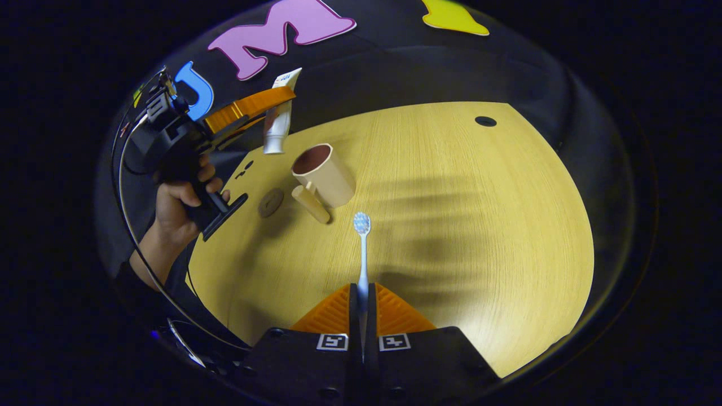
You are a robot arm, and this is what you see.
What's the distance to the spot at (497, 287) from the camera position? Answer: 6 inches
Depth reading at the beige plastic cup at (325, 176)? Answer: 11 inches
Identify the one closer to the camera: the spot at (276, 285) or the dull brown round coaster at (271, 202). Answer: the spot at (276, 285)
Find the distance between the beige plastic cup at (325, 176) and the dull brown round coaster at (271, 202). Answer: 10 inches
